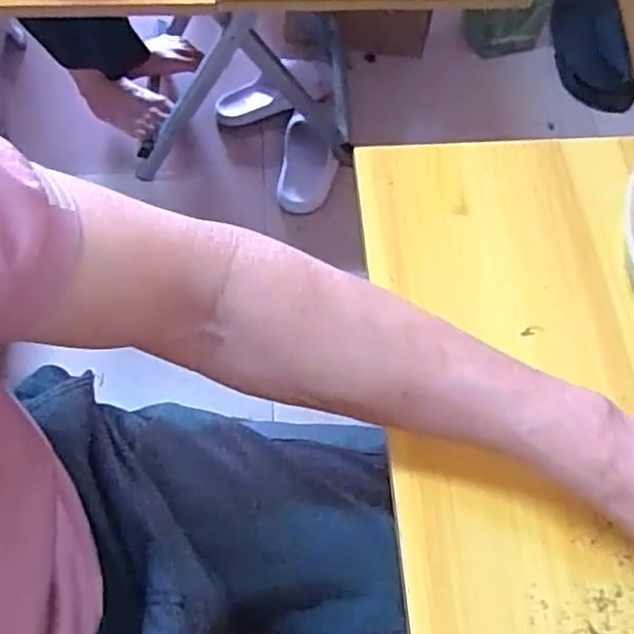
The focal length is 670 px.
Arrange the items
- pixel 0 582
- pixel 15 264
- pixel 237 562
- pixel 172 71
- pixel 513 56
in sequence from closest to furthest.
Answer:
pixel 15 264, pixel 0 582, pixel 237 562, pixel 172 71, pixel 513 56

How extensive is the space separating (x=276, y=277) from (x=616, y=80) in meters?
1.138

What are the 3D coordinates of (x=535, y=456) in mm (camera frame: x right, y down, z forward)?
(111, 70, 348)

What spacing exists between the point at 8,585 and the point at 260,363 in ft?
0.540

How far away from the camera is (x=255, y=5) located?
1.998ft

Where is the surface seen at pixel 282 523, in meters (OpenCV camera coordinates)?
(-0.024, 0.146, 0.497)

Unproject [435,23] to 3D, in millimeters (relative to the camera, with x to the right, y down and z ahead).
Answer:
(220, -548, 1208)

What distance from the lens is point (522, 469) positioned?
426 mm

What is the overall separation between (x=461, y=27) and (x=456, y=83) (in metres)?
0.111

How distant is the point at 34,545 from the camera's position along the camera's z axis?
1.209ft

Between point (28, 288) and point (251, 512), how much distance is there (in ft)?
0.941

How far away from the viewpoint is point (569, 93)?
1236mm

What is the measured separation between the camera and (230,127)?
3.792 ft

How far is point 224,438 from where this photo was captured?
1.709ft

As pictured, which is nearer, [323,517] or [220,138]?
[323,517]

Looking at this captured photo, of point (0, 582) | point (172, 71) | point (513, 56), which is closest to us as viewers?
point (0, 582)

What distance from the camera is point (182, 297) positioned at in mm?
321

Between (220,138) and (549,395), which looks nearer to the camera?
(549,395)

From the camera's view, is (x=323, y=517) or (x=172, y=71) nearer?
(x=323, y=517)

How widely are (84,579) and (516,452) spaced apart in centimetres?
26.1

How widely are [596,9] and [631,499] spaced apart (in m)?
1.234

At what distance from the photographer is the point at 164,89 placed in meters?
1.112

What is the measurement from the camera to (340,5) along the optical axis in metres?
0.614
